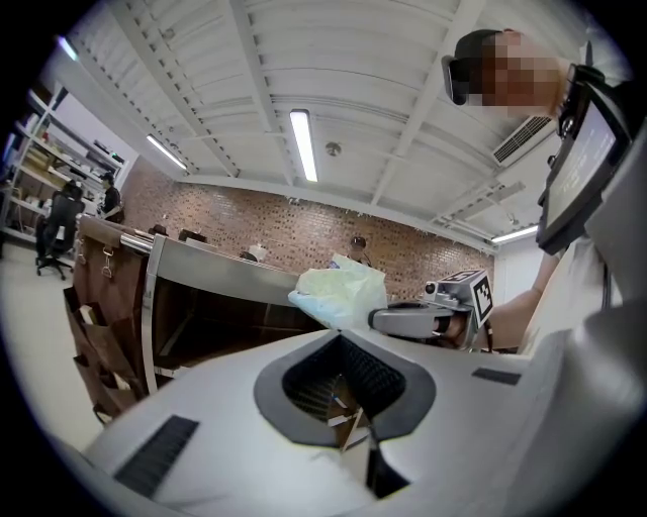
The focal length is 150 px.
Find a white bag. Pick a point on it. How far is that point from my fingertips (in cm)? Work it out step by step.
Where the fingertips would meet: pixel (338, 325), depth ≈ 11.0 cm
White bag: pixel (340, 297), depth ≈ 17.7 cm
Ahead = object depth - fingertip depth = 17.7 - 11.0 = 6.7 cm
Right of the fingertips ≈ 0.6 cm
Down from the fingertips ≈ -0.3 cm
Straight-line distance = √(ahead² + right² + down²) = √(6.7² + 0.6² + (-0.3)²) = 6.7 cm
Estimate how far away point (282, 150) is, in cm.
207.6
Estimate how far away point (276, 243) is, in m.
2.633
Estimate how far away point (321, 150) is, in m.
2.059
